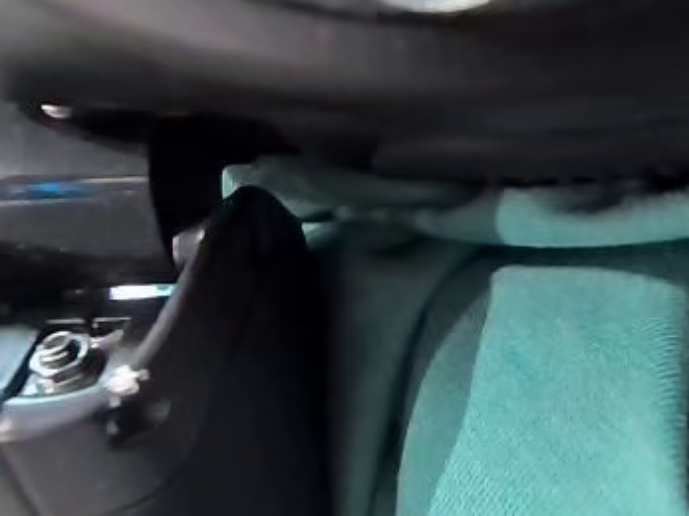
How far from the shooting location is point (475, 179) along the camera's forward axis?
0.068 m

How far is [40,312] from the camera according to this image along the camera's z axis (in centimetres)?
6.5

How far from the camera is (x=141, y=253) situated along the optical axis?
0.063 meters

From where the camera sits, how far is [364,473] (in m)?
0.073

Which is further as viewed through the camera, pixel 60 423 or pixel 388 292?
pixel 388 292

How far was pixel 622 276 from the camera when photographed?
64mm

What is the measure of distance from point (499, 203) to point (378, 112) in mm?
21

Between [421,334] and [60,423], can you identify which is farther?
[421,334]

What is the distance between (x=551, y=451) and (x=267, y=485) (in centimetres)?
3.0

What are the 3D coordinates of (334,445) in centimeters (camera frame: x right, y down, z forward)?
(-0.1, 2.4, 7.5)

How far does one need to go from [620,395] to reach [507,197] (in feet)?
0.081

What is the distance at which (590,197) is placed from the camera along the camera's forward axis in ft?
0.211

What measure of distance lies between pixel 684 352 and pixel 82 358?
0.060 meters

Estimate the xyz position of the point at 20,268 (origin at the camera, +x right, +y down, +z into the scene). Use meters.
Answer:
(-0.033, 0.001, 0.065)

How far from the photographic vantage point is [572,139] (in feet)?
0.184

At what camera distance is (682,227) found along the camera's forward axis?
6.1 cm

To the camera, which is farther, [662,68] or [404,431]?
[404,431]

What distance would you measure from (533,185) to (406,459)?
34 mm

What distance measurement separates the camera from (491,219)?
69 mm

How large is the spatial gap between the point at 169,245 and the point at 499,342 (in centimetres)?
3.7

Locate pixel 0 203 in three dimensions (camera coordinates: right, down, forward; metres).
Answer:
(-0.034, -0.005, 0.063)
